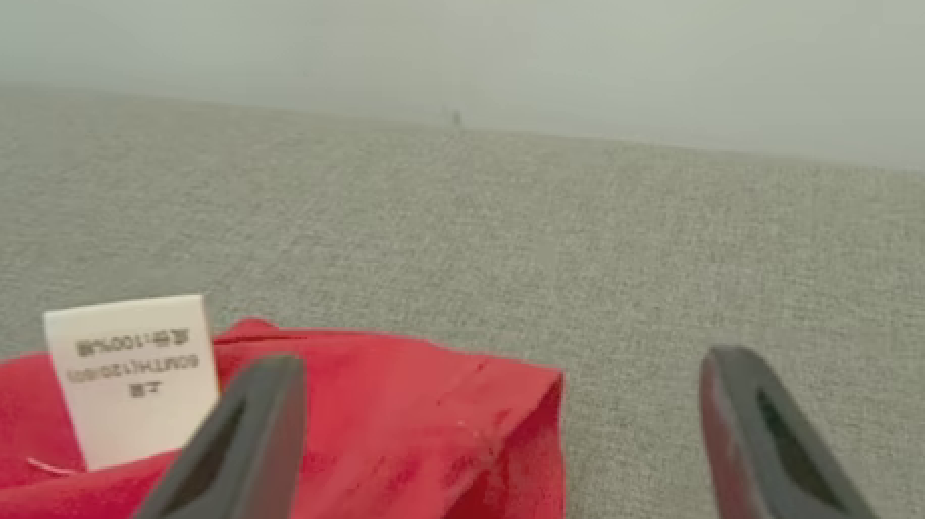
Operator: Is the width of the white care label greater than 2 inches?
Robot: No
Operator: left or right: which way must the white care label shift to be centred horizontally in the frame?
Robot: Right
